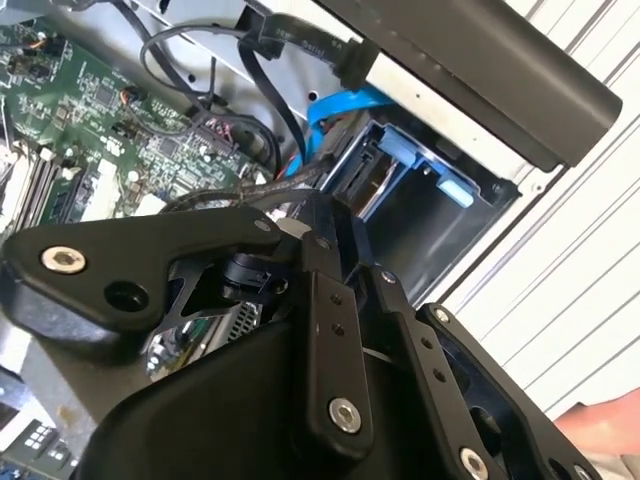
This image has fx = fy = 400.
depth from camera for pixel (145,299)
[1] 1.6 cm [2] 0.8 cm [3] 7.2 cm [4] 3.4 cm
3
depth from camera for pixel (562,30)
[1] 6.5 cm [2] 13.3 cm [3] 27.0 cm
3
depth from camera for pixel (351,36)
[1] 28.0 cm [2] 109.1 cm [3] 14.2 cm [4] 55.3 cm
3
depth from camera for pixel (127,170)
[1] 32.5 cm [2] 18.7 cm [3] 6.2 cm [4] 10.8 cm
1
depth from camera for pixel (287,372)
[1] 3.5 cm [2] 7.7 cm [3] 5.2 cm
2
depth from camera for pixel (470,48)
[1] 23.0 cm [2] 14.0 cm
2
